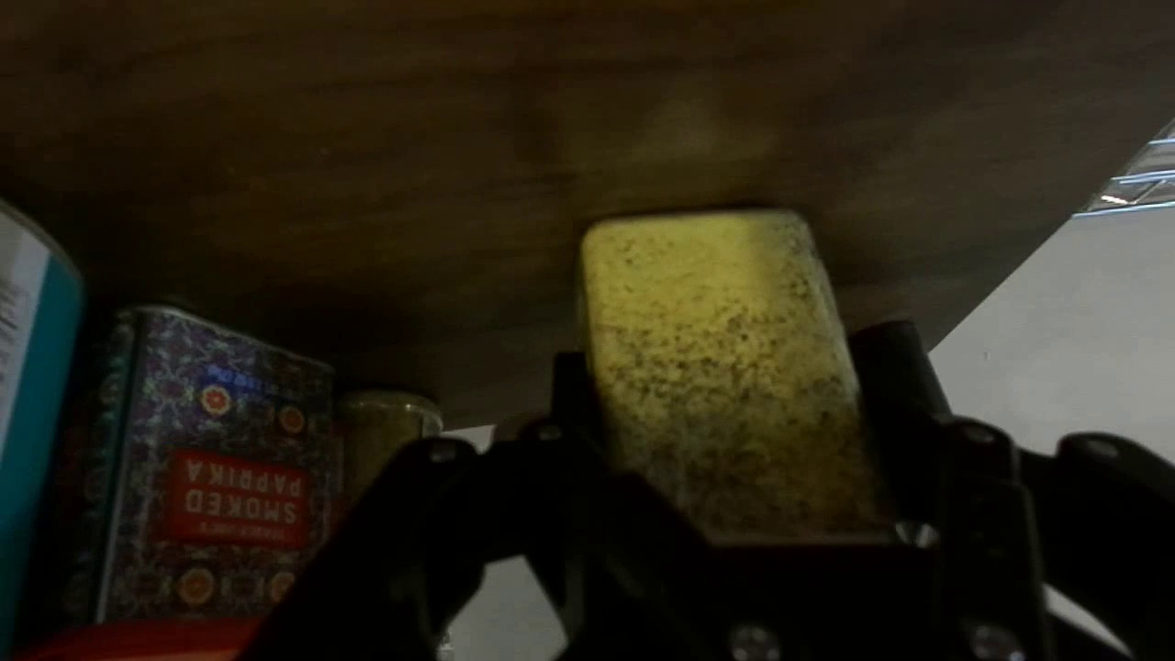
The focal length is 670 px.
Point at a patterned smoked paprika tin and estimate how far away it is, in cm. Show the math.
Location: (197, 483)
Edge pixels: (180, 616), (215, 325)
Apparent size = sqrt((215 - 180)^2 + (616 - 325)^2) = 293 px
True size ≈ 7.2 cm
Distance from the camera = focal length * true size / apparent size = 670 * 7.2 / 293 = 16.5 cm
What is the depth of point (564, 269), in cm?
18.1
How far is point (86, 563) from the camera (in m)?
0.14
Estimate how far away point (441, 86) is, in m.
0.12
